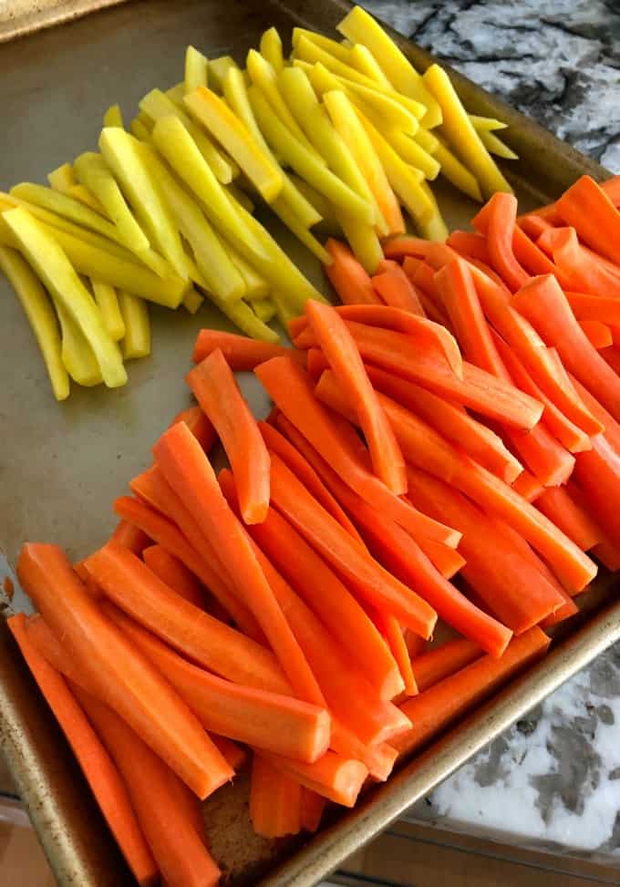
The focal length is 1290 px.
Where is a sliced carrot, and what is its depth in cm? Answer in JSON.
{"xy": [232, 546], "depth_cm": 44.6}
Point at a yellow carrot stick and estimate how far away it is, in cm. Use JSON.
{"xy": [464, 134], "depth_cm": 62.1}
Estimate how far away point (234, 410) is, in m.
0.489
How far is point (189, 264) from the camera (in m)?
0.573
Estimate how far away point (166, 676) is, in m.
0.435
